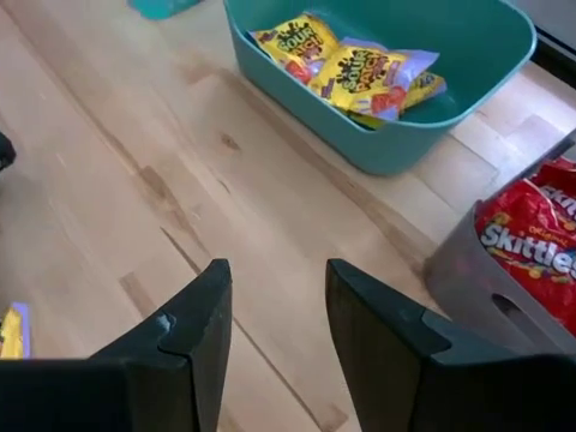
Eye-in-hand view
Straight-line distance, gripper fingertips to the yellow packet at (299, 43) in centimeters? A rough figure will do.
28
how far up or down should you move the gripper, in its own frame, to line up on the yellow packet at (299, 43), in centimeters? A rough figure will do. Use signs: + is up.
8
